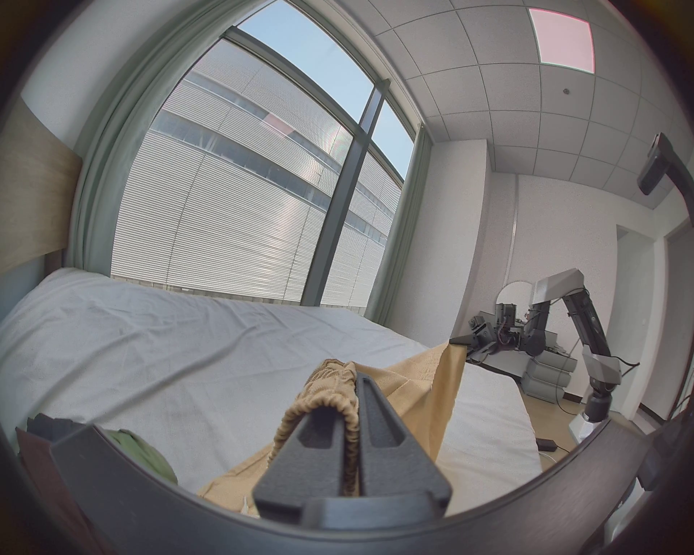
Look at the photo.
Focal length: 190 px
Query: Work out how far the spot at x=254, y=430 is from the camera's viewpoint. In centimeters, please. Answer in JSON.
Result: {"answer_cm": 26.5}
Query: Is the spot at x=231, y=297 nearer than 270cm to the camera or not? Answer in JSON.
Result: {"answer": true}
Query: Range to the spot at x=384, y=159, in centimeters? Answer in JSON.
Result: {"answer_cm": 178.6}
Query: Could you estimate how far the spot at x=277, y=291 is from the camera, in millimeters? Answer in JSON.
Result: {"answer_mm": 1344}
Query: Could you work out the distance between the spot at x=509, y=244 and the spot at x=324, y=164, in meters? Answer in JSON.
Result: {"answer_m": 2.605}
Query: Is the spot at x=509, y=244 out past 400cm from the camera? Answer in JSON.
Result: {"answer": false}
